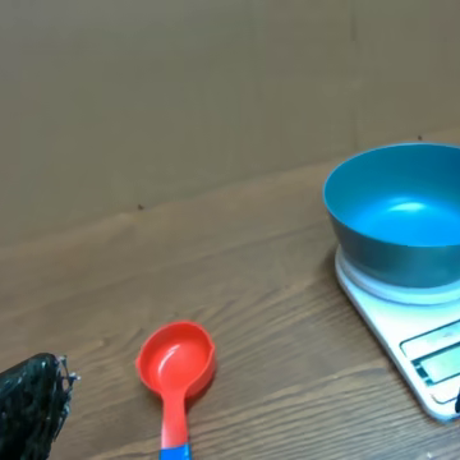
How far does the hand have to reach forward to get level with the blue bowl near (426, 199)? 34.0 cm
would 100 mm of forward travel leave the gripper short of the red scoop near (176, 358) Yes
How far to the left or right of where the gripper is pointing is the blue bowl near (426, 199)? 16.8 cm right
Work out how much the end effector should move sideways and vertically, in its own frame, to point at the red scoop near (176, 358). 7.9 cm left; 18.9 cm down
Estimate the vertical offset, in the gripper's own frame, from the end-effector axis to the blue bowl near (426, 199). 9.2 cm down
